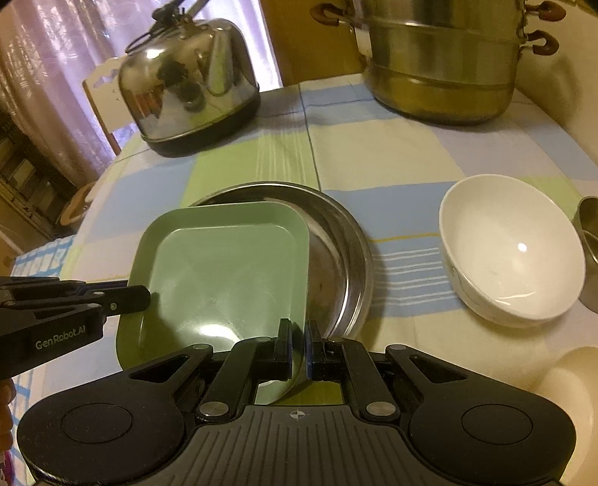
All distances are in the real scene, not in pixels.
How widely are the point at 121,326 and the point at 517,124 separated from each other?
0.56m

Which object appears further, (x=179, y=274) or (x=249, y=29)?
(x=249, y=29)

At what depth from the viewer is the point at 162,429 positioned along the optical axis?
44mm

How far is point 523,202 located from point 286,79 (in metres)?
0.50

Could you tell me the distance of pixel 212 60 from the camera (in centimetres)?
29.4

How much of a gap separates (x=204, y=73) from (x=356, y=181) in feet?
0.82

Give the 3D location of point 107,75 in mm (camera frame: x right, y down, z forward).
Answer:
(-965, -873, 1020)

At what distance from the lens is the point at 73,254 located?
1.089ft

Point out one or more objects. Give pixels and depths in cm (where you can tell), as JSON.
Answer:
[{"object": "white bowl", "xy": [511, 246], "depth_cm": 18.2}, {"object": "cream dish", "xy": [576, 380]}, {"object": "small steel cup", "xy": [593, 254]}, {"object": "green square plate", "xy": [225, 277], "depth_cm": 18.1}, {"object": "steel kettle", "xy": [191, 79], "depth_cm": 33.0}, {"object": "stacked steamer pot", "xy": [442, 60], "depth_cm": 26.0}]

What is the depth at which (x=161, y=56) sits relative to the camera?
0.30 m

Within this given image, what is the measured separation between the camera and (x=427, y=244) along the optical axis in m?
0.23

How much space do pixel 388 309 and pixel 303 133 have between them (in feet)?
0.92

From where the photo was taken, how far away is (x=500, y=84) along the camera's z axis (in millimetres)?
265

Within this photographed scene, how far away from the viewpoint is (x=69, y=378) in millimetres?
210

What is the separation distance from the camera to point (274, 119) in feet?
1.41

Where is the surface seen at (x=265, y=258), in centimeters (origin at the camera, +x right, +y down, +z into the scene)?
(-2.2, 1.0, 18.1)

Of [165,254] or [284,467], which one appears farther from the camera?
[165,254]

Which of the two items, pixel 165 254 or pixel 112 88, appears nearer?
pixel 165 254
